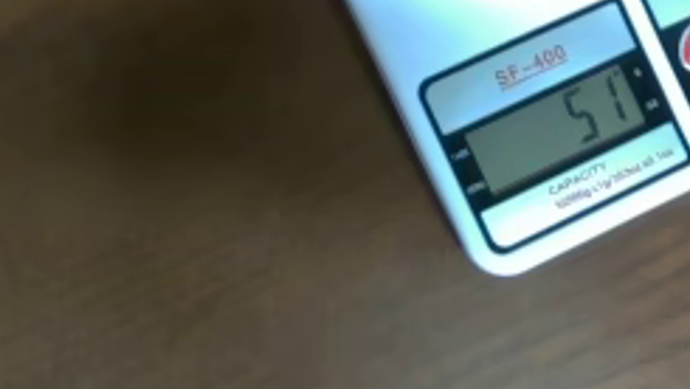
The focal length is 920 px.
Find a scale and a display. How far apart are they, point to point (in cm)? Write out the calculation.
Scale: pixel (623, 23), depth ~ 27.4 cm
Display: pixel (587, 111), depth ~ 27.1 cm
Offset in the image plane ~ 2.9 cm
Depth offset = 27.4 - 27.1 = 0.3 cm
Straight-line distance = sqrt(offset in the image plane**2 + depth offset**2) = sqrt(2.9**2 + 0.3**2) = 2.9 cm
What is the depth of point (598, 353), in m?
0.279
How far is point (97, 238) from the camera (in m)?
0.272
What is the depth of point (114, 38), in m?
0.282
